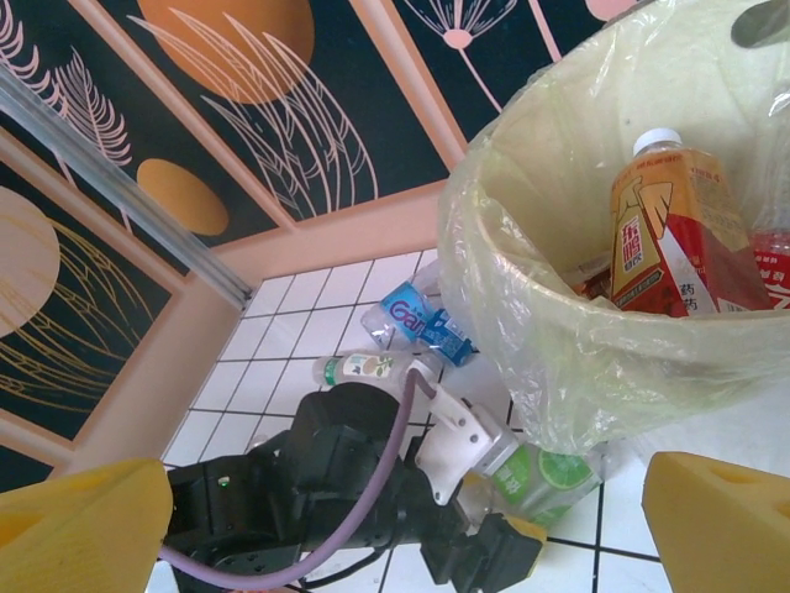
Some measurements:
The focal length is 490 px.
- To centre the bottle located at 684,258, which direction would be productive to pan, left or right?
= right
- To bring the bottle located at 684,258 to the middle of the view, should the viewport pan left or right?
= right
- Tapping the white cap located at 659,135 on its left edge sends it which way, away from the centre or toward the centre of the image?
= away from the centre
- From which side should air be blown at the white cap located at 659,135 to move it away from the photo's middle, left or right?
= left
